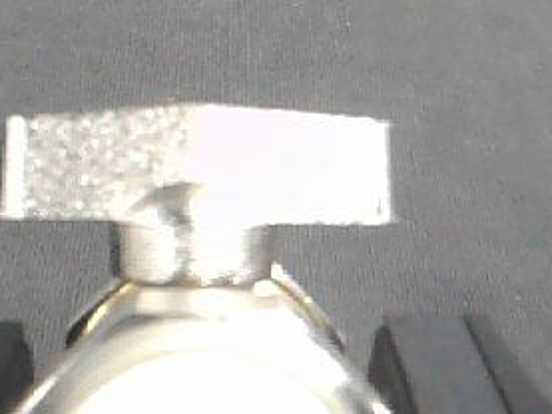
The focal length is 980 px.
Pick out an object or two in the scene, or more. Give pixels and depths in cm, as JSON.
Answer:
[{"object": "silvery metal valve", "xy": [198, 265], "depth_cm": 10.5}]

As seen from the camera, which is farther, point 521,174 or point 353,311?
point 521,174

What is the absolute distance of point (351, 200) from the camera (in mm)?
111

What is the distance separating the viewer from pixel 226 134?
10.7 centimetres

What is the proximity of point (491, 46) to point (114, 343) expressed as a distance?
51.9cm

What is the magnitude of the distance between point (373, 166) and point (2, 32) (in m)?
0.459

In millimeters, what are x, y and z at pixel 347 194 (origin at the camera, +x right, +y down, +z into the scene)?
(8, -2, 111)

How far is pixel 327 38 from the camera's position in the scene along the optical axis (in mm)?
572

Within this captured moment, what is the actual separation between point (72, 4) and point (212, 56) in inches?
3.58

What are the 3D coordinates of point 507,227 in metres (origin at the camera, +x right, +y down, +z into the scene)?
(0.108, 0.009, 0.482)

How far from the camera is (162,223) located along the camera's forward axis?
4.13 inches

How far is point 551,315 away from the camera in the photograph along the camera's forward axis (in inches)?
17.59

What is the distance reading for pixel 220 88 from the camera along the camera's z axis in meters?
0.525

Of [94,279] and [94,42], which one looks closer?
[94,279]

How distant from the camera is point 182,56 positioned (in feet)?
1.774

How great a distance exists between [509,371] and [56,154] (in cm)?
5.4

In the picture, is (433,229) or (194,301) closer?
(194,301)

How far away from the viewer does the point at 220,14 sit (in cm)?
57.4
